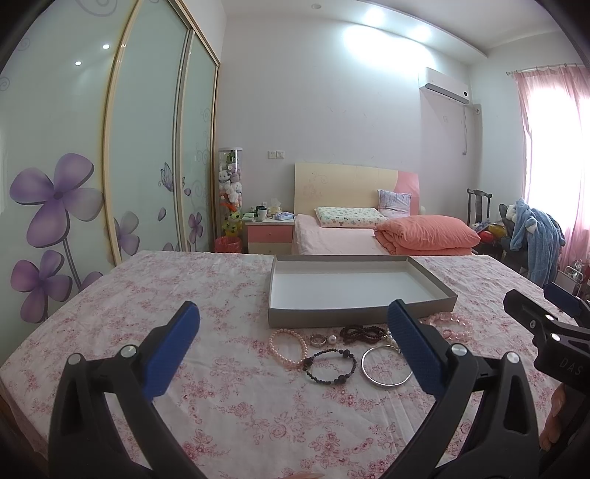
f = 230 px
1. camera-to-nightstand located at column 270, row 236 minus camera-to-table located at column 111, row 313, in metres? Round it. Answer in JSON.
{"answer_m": 1.9}
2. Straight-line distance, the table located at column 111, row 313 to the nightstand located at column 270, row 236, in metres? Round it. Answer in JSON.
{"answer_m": 1.9}
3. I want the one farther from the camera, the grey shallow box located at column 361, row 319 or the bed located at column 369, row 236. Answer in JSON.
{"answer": "bed"}
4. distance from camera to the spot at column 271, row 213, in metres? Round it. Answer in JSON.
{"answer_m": 2.3}
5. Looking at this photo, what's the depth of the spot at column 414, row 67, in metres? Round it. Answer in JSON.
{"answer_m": 2.0}
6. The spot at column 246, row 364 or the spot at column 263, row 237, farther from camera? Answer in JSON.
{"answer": "spot at column 263, row 237"}
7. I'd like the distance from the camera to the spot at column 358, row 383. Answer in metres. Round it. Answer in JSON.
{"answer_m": 0.2}
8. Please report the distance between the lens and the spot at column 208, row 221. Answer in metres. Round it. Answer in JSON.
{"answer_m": 2.2}
